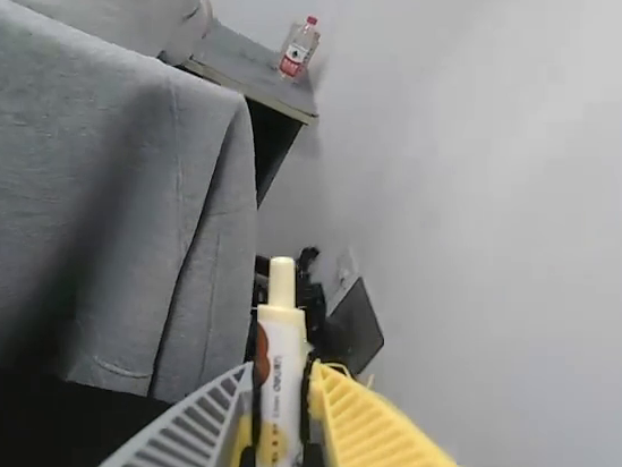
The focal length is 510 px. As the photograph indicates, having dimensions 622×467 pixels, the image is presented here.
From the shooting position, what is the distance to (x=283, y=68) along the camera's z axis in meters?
1.557

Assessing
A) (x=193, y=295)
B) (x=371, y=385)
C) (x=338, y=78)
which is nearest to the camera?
(x=193, y=295)

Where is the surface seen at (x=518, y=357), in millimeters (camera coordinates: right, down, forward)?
(361, 216, 906)

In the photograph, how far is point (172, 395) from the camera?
1.980 feet

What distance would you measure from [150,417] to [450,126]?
1.140 meters

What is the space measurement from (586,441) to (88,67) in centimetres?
79.2

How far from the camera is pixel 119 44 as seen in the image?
65.9 centimetres

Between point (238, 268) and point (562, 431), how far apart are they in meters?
0.566

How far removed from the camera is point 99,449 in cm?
38.9

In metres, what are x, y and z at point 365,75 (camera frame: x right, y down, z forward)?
(0.166, -0.482, 1.588)

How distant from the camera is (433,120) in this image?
1.444 meters

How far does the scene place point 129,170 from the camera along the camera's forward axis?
19.38 inches

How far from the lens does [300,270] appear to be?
6.022 feet

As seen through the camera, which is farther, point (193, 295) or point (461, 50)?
point (461, 50)

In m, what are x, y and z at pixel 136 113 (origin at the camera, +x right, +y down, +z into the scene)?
(-0.154, -0.105, 0.452)

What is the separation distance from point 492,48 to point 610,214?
0.637m

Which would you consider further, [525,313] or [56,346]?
[525,313]

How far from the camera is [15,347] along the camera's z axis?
0.559 meters

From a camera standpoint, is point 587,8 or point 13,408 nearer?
point 13,408

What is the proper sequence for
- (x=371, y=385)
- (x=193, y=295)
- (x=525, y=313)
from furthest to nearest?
(x=371, y=385) > (x=525, y=313) > (x=193, y=295)

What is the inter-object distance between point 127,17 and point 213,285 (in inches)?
14.20

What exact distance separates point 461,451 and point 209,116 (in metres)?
0.783

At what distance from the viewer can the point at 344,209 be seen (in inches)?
69.03
